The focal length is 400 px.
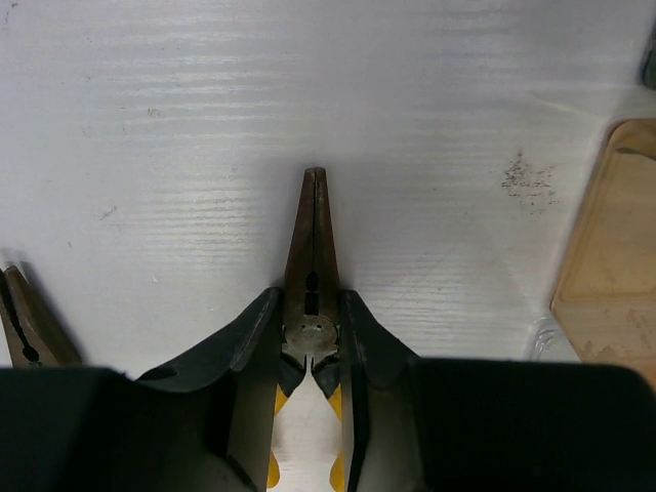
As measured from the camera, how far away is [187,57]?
0.102 metres

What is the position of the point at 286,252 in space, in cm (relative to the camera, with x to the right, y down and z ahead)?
(-1.3, 0.0, 13.6)

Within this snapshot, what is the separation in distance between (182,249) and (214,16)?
0.071 m

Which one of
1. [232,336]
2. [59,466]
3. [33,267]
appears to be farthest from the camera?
[33,267]

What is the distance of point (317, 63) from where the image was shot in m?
0.103

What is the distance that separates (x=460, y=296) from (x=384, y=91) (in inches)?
3.11

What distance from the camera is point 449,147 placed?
11.5 cm

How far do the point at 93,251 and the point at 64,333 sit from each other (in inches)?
1.79

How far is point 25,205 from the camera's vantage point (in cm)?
12.6

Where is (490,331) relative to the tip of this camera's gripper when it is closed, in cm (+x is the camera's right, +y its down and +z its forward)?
(7.1, 1.4, 0.7)

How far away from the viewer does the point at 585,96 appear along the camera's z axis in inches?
4.22

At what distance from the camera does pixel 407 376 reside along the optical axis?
0.037 m

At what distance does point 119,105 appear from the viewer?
0.108 meters

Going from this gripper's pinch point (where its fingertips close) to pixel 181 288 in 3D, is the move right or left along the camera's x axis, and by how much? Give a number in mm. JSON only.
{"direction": "left", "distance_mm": 46}

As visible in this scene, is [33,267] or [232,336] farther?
[33,267]

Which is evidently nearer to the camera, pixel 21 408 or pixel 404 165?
pixel 21 408

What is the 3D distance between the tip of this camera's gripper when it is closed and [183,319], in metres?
0.049

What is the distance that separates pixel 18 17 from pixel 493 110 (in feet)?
0.404

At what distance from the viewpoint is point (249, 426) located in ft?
0.287

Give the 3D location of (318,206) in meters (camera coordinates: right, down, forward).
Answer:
(-0.002, -0.014, 0.119)

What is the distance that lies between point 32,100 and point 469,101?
0.119 m

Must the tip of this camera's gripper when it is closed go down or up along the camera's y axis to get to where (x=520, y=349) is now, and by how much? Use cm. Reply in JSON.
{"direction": "down", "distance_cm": 2.2}

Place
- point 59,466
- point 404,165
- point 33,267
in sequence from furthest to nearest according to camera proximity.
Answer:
1. point 33,267
2. point 404,165
3. point 59,466

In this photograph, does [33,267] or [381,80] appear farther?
[33,267]

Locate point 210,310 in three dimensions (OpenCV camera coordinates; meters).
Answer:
(-0.042, 0.022, 0.150)

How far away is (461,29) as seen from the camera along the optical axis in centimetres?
9.8

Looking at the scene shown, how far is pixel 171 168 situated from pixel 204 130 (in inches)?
0.64
